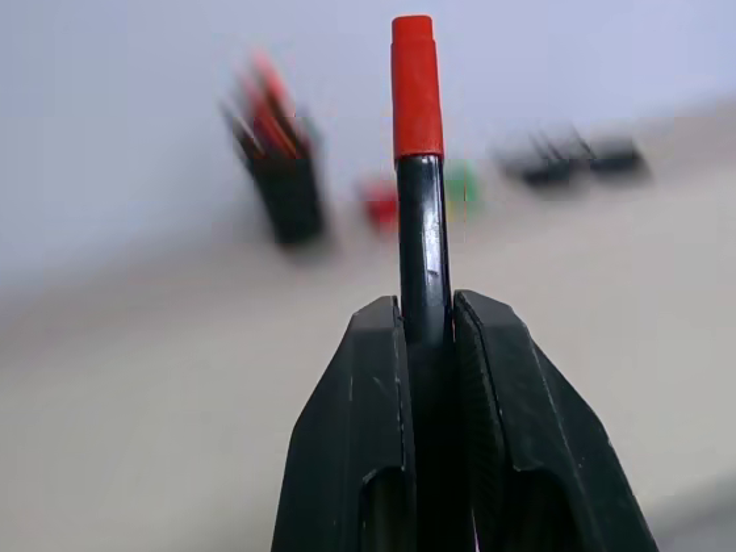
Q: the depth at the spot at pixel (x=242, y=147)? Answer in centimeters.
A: about 50.7 cm
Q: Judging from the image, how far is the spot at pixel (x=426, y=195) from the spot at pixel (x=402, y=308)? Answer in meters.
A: about 0.024 m
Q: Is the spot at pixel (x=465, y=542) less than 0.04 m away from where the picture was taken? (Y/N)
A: N
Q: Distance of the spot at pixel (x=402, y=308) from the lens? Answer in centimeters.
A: about 9.8 cm
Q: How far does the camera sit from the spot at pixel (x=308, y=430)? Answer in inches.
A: about 2.6 in
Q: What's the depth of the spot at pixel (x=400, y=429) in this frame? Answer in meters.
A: about 0.063 m
